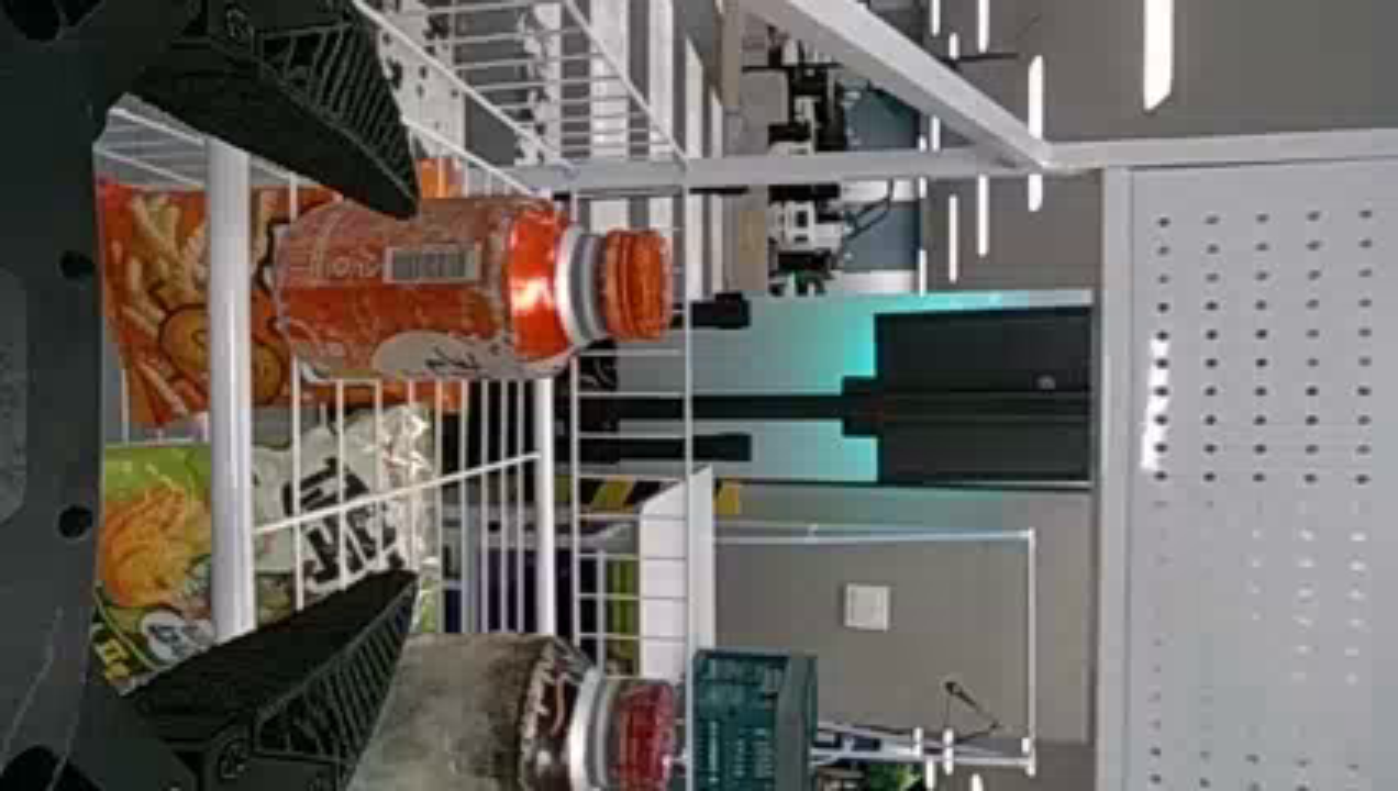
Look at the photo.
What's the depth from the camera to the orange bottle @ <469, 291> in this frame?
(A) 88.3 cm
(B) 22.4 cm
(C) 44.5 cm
B
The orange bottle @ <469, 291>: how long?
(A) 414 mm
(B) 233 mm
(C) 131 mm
C
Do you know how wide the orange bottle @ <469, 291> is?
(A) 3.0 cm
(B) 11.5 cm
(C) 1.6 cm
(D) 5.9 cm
D
